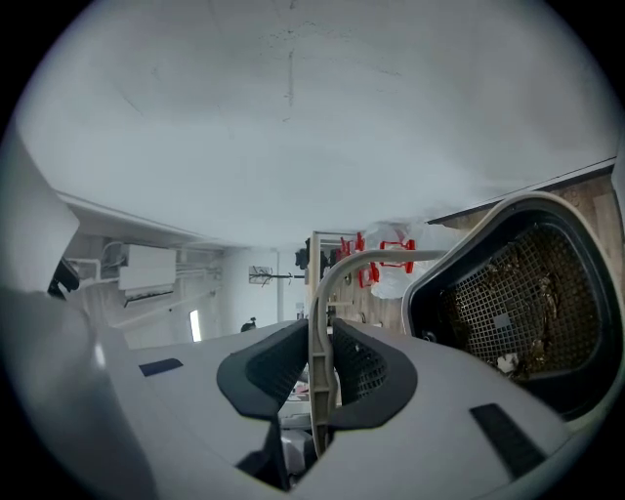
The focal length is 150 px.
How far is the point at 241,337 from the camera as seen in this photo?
7.3 centimetres

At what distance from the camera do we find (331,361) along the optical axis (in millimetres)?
88

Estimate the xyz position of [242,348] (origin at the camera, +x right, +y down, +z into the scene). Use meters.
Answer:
(-0.037, 0.052, 0.062)

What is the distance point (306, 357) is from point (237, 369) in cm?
6.4

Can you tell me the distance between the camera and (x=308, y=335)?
0.322ft

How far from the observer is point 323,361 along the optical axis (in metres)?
0.089

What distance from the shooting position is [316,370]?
0.086 metres

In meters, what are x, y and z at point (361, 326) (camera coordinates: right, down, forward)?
(0.031, 0.054, 0.089)

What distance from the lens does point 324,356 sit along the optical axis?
0.295 feet

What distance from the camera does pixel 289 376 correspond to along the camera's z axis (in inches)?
2.95

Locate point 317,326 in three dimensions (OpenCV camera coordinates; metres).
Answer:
(0.002, 0.058, 0.098)

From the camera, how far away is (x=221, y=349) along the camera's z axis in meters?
0.058

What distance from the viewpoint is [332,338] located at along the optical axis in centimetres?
9.5

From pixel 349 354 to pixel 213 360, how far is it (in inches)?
2.95
